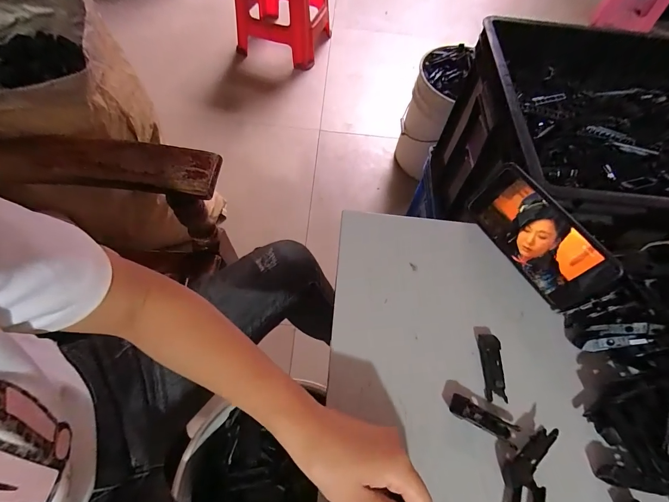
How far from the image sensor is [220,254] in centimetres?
69.3

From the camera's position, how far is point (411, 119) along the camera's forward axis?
1.062 meters

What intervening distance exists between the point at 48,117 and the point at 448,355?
655 millimetres

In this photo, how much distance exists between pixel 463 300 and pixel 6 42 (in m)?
0.924

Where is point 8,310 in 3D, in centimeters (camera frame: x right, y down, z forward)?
(-19.7, 3.6, 19.6)

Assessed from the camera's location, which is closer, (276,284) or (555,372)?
(555,372)

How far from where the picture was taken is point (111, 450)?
14.41 inches

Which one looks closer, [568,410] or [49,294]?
[49,294]

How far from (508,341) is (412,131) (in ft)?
2.900

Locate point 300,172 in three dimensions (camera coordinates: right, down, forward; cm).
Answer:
(-12.5, -29.0, 120.1)

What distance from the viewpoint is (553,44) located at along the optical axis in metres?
0.556

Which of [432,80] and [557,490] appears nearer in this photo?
[557,490]

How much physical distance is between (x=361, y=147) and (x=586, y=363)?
1063mm

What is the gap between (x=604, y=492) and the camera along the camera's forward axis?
296 millimetres

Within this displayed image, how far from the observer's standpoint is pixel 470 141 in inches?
25.28

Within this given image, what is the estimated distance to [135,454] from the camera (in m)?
0.368

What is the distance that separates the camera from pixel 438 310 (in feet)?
1.232

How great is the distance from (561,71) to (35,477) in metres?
0.847

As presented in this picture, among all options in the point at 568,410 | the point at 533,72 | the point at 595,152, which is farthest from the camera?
the point at 533,72

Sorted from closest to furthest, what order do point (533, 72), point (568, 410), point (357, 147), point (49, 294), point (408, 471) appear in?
1. point (49, 294)
2. point (408, 471)
3. point (568, 410)
4. point (533, 72)
5. point (357, 147)

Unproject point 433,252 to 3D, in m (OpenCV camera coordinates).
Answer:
(0.123, 0.002, 0.405)

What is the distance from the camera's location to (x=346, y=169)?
4.014 ft

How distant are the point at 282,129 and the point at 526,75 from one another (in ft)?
3.164
